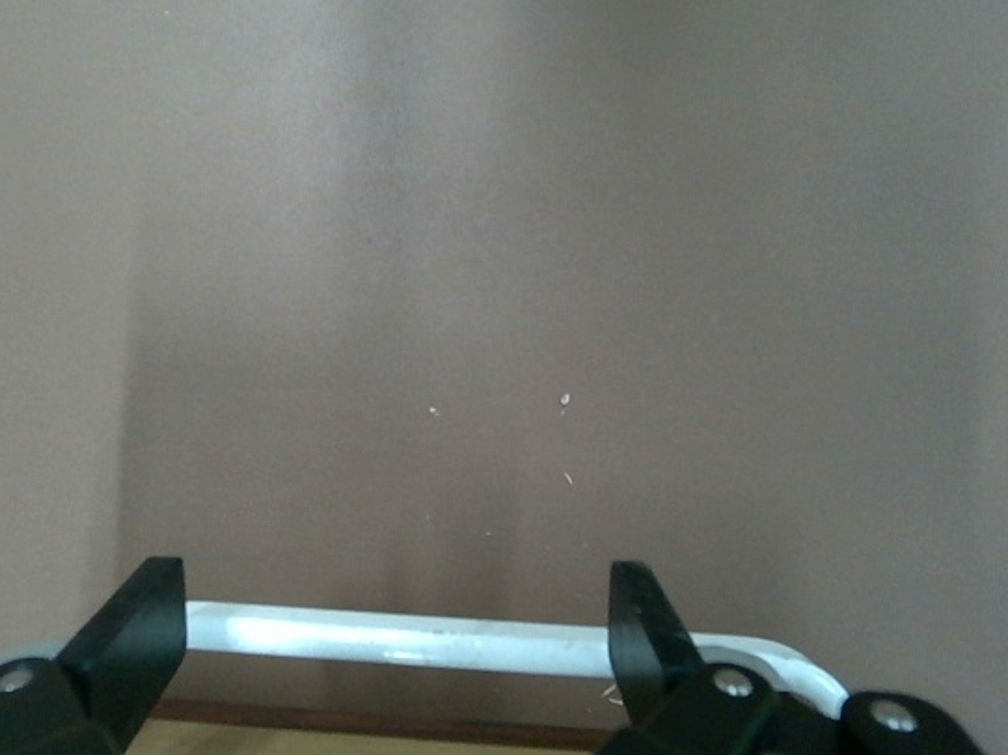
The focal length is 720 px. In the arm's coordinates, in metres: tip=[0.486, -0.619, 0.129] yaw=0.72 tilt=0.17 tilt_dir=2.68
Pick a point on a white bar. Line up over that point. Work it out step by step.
White bar: pixel (215, 631)
Where the gripper would land: (440, 498)
Offset right in the image ≈ -0.041 m
Offset up in the image ≈ -0.006 m
Image right, in the arm's axes = (cos(yaw), sin(yaw)) = (cos(0.72), sin(0.72)) = (0.752, 0.659)
Image up, in the arm's axes = (-sin(yaw), cos(yaw)) = (-0.659, 0.752)
Move = offset right × image right + offset up × image up = -0.041 × (0.752, 0.659) + (-0.006) × (-0.659, 0.752) = (-0.027, -0.032) m
New position = tip + move = (0.486, -0.619) + (-0.027, -0.032) = (0.459, -0.651) m
Distance to move = √((-0.027)² + (-0.032)²) = 0.042 m
Lined up before moving (within 0.02 m)? 0.042 ≥ 0.02, so no
